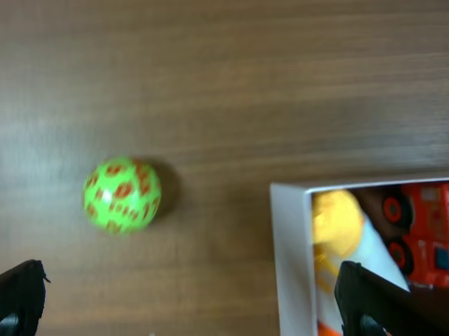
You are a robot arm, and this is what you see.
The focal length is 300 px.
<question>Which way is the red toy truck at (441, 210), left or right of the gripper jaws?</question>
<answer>Right, no doubt.</answer>
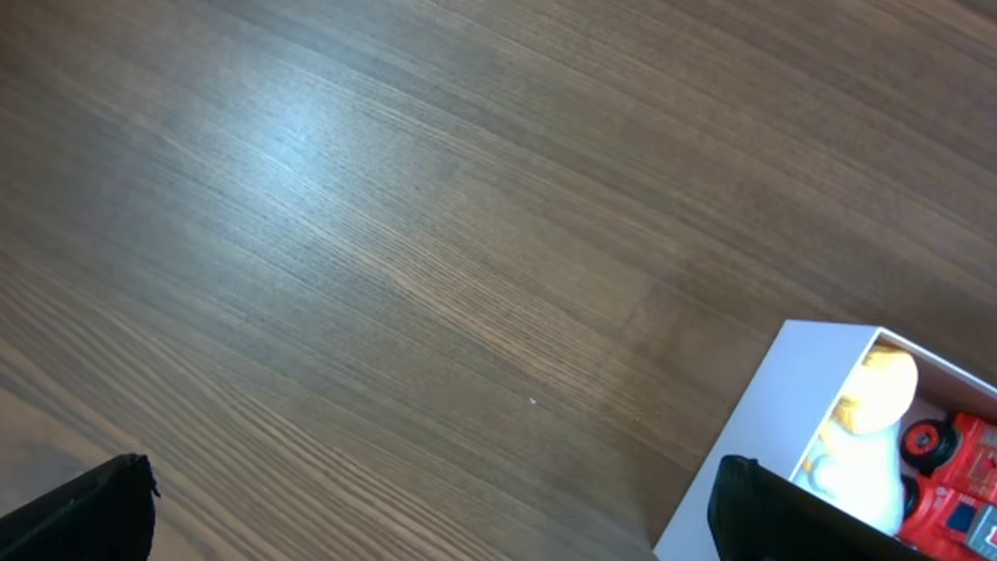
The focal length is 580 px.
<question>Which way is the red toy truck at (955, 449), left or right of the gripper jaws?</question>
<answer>Right, no doubt.</answer>
